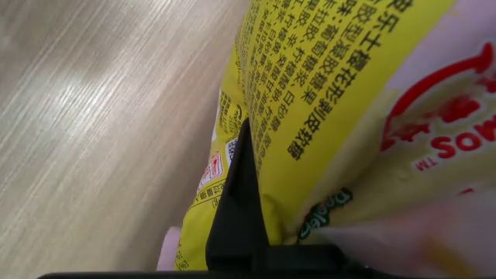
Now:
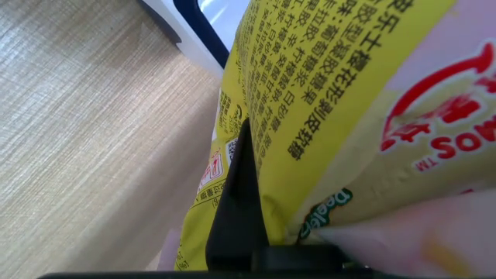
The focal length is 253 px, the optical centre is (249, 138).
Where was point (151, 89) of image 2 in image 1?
[214, 11]
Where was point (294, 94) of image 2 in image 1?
moved
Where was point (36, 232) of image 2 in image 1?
[160, 115]
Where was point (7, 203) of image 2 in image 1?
[147, 80]
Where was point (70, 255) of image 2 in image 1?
[179, 153]
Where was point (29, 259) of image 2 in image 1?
[157, 140]
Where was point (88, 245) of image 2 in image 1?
[190, 148]
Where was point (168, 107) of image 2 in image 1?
[227, 29]
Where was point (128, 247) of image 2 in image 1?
hidden
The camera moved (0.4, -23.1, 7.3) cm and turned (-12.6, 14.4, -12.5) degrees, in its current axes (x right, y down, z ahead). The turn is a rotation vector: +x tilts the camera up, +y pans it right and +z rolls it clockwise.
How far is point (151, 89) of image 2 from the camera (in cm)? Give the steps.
Match in image 1: (214, 11)
Lens distortion: small
With the camera's turn undone = (214, 11) rotated by (12.6, -14.4, 12.5) degrees = (177, -94)
Shift in y = -94 - 89 = -183 px
Pixels from centre = -94 - 138 = -232 px
Depth = (focal length * move down - pixels from centre * move ahead) / shift = (253 * (-23.1) - (-232) * 7.3) / (-183) = (-5844.3 - (-1693.6)) / (-183) = -4150.7 / (-183) = 22.7 cm
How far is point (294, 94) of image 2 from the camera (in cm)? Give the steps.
Match in image 1: it moved, so can't triangulate
Estimated depth ≈ 6.4 cm
